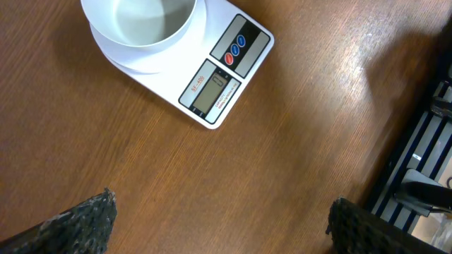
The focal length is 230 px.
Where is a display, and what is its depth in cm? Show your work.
Pixel: (212, 89)
Edge pixels: (199, 109), (221, 76)
Size in pixels = √((221 - 199)² + (109 - 76)²) = 40 px
Real size ≈ 5.1 cm
Depth = focal length · real size / size in pixels = 230 · 5.1 / 40 = 29.3 cm
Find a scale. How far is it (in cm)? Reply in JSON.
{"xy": [198, 73], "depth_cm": 29.4}
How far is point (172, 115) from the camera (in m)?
0.313
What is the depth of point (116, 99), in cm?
31.2
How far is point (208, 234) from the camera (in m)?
0.306
